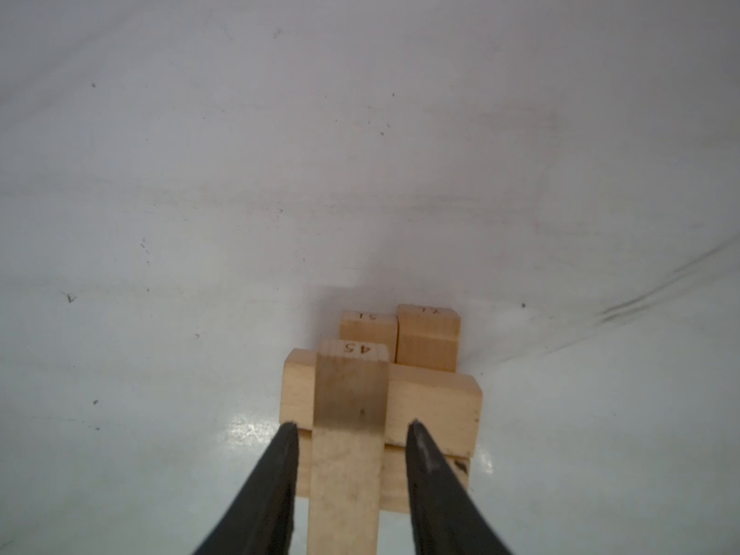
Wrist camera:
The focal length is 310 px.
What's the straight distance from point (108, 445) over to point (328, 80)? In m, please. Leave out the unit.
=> 0.205
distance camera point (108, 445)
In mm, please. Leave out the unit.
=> 159
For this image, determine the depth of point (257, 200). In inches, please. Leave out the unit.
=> 5.4
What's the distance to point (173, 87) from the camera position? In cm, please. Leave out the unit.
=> 13.2
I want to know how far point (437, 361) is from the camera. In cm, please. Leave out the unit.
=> 13.1
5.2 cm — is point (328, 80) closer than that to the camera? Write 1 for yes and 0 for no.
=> 0
